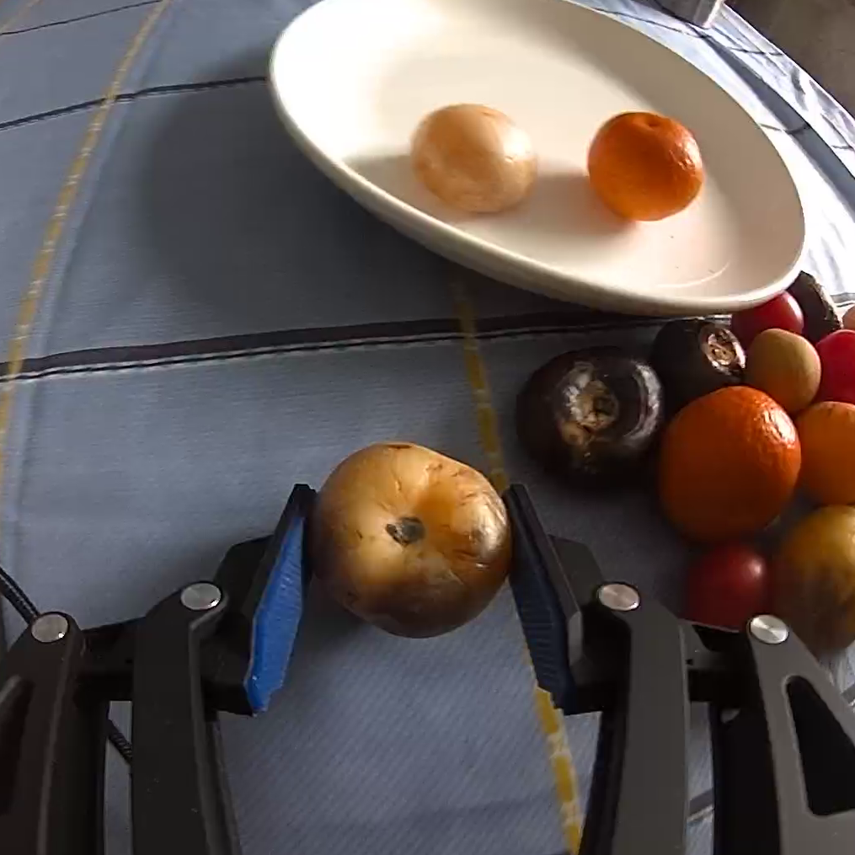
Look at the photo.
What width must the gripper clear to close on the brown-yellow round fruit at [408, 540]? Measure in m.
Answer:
0.043 m
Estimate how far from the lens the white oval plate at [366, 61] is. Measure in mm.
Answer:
225 mm
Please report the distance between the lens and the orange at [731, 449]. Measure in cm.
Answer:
11.6 cm
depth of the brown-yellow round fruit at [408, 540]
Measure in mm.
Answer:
99 mm
